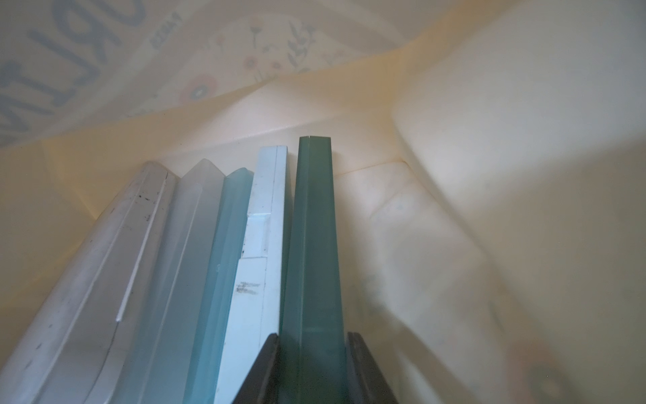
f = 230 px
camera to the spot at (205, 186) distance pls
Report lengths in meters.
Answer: 0.194 m
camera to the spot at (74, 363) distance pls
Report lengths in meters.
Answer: 0.096 m
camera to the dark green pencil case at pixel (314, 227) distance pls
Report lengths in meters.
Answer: 0.125 m
